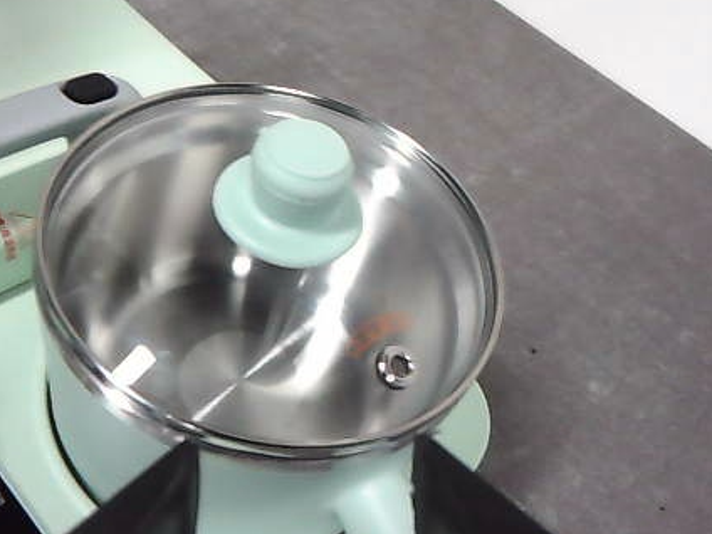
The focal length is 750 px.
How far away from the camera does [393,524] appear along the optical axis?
0.232 m

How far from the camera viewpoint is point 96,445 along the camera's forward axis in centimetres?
24.1

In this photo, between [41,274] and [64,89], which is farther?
[64,89]

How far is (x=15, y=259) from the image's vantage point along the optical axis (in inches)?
12.03

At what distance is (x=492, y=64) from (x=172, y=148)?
406mm

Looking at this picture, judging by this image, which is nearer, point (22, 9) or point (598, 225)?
point (22, 9)

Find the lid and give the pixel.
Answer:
(266, 267)

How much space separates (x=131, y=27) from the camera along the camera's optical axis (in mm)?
401

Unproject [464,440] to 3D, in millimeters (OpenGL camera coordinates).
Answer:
(47, -76, -334)

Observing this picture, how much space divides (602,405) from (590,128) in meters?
0.258

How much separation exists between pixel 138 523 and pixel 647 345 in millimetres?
437

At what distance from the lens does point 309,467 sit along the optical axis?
0.216 m

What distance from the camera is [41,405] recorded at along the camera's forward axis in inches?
11.44

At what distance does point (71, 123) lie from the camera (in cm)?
29.7

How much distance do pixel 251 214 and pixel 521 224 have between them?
318mm

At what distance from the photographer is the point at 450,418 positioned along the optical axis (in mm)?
338

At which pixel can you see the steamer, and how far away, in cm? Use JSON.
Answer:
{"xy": [259, 511], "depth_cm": 23.6}

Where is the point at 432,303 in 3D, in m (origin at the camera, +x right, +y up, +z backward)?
(0.027, -0.013, -0.272)
